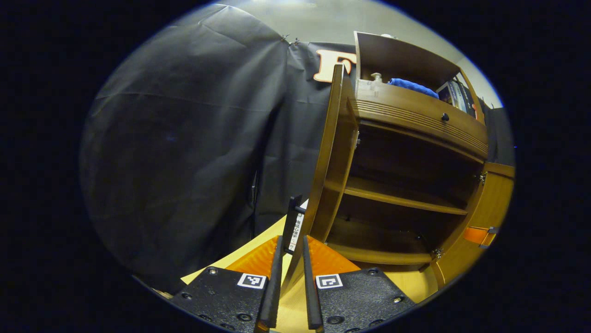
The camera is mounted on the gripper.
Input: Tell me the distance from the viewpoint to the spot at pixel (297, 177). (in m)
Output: 0.815 meters
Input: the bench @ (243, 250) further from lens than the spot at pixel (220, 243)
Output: no
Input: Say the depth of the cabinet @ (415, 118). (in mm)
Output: 275 millimeters
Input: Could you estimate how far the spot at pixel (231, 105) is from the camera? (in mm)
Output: 467 millimeters
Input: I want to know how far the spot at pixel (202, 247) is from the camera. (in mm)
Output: 461 millimeters
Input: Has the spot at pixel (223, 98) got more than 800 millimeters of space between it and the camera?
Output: no
